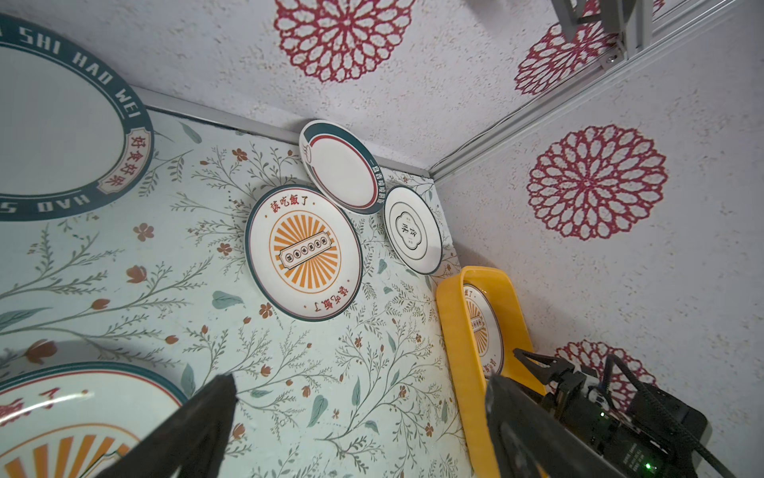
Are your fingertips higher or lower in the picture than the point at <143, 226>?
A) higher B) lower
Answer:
B) lower
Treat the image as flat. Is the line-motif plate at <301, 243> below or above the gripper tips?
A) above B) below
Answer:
A) above
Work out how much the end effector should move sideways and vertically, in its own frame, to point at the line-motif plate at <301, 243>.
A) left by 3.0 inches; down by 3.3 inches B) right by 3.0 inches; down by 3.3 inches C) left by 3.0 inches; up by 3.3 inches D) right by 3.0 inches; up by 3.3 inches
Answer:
A) left by 3.0 inches; down by 3.3 inches
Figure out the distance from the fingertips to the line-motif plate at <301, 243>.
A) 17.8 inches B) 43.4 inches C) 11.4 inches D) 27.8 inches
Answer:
C) 11.4 inches
